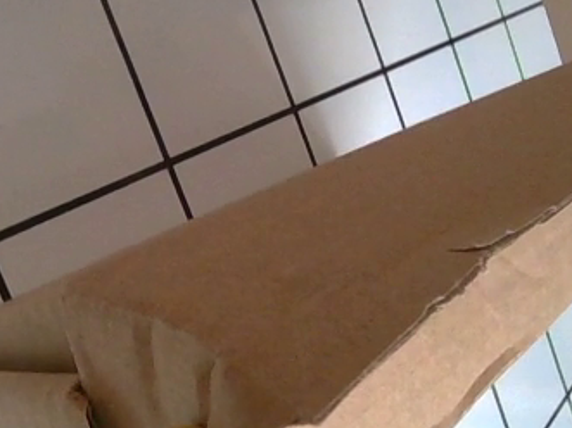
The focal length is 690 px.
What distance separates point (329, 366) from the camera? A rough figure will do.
The camera is 9 centimetres from point (329, 366).
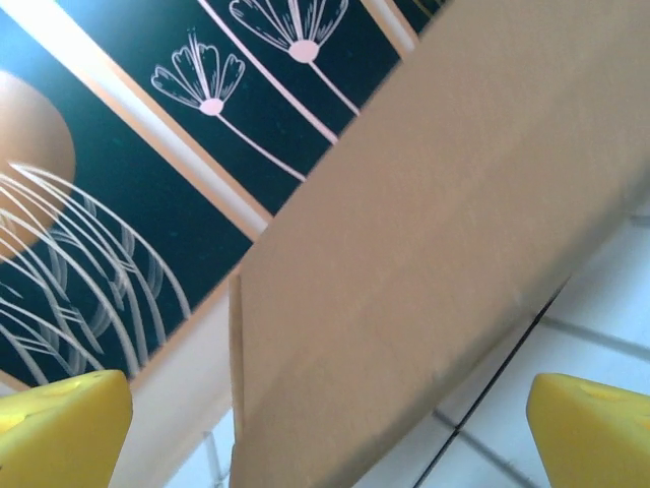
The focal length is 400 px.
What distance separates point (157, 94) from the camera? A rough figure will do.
The camera is 49 centimetres from point (157, 94).
